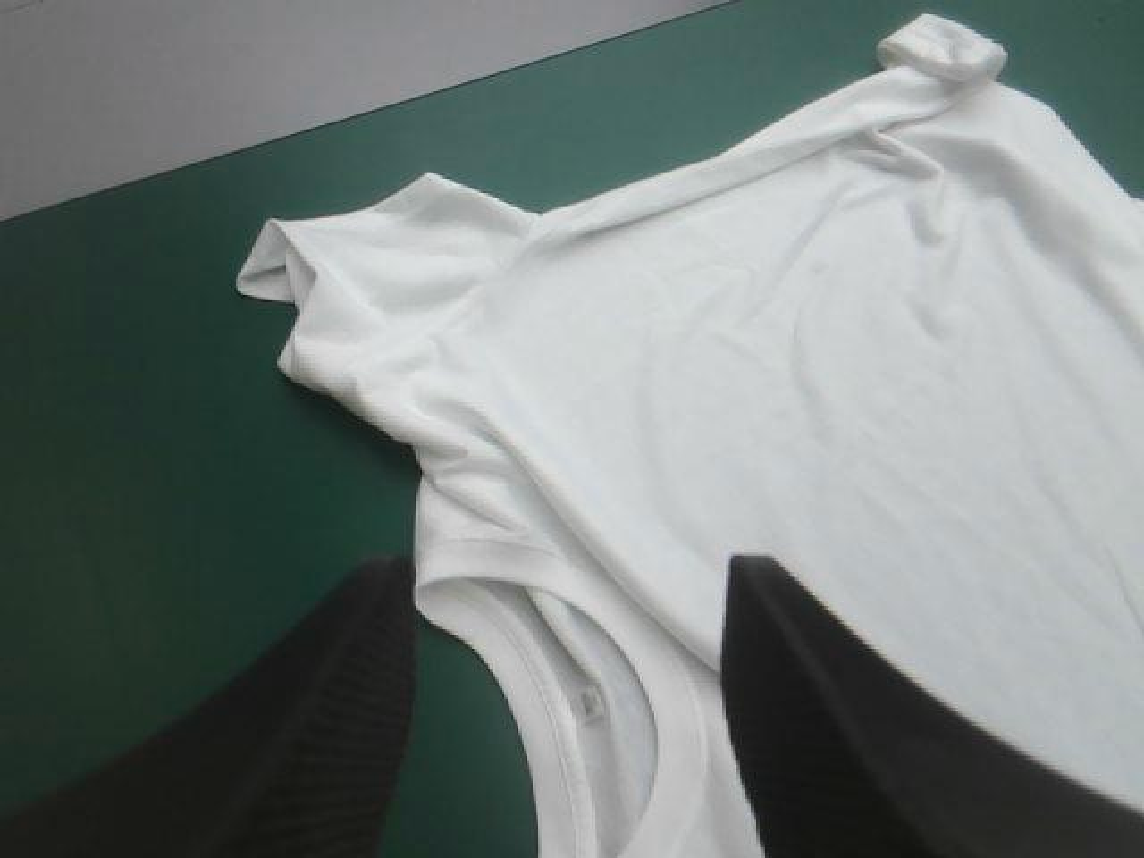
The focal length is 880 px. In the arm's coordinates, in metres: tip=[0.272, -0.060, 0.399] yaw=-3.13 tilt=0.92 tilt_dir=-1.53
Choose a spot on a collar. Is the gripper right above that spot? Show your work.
Collar: pixel (590, 717)
Spot straight below the gripper: (611, 844)
Error right in the picture ≈ -0.007 m
Error up in the picture ≈ 0.054 m
Picture right, in the arm's axes = (cos(yaw), sin(yaw)) = (cos(-3.13), sin(-3.13)) = (-1.000, -0.012)
Picture up, in the arm's axes = (-sin(yaw), cos(yaw)) = (0.012, -1.000)
Move = error right · picture right + error up · picture up = -0.007 · (-1.000, -0.012) + 0.054 · (0.012, -1.000) = (0.008, -0.054) m
New position = tip + move = (0.272, -0.060) + (0.008, -0.054) = (0.280, -0.114) m
Length of the move = √(0.008² + (-0.054)²) = 0.055 m
Lined up (within 0.02 m)? 0.055 ≥ 0.02, so no
